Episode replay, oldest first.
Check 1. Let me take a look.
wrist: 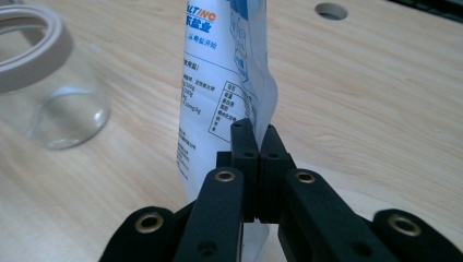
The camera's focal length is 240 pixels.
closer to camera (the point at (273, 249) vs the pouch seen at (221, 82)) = the pouch seen at (221, 82)
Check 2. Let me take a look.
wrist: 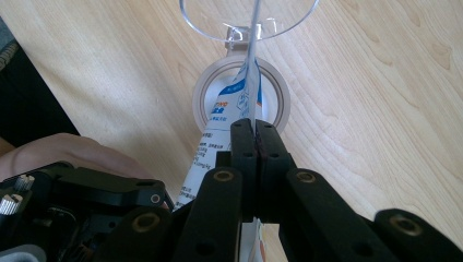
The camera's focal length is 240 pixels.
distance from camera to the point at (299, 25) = 11 inches
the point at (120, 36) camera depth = 11 inches
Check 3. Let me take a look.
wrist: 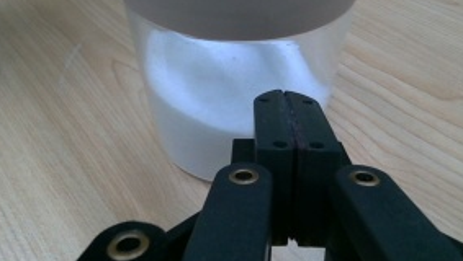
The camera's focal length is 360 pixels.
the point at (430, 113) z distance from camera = 7 inches
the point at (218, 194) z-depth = 3 inches
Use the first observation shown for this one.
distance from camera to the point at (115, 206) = 7 inches
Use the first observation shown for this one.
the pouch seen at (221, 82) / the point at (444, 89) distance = 12 inches
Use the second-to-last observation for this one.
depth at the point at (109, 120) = 11 inches
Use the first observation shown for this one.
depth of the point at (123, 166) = 8 inches
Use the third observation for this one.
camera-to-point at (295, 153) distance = 3 inches
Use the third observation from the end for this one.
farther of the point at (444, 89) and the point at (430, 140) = the point at (444, 89)
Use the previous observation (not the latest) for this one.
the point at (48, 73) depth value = 11 inches
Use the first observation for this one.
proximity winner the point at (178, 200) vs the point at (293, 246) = the point at (293, 246)
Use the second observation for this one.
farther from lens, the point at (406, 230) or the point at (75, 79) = the point at (75, 79)
